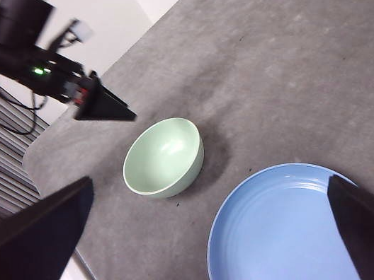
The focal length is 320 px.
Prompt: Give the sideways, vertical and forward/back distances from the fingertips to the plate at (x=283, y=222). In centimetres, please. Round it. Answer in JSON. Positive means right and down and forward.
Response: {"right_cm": 9, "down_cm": 20, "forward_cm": 21}

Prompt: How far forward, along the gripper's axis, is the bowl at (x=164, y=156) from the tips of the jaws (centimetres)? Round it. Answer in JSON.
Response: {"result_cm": 39}

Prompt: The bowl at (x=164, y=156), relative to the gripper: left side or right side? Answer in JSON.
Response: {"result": "left"}

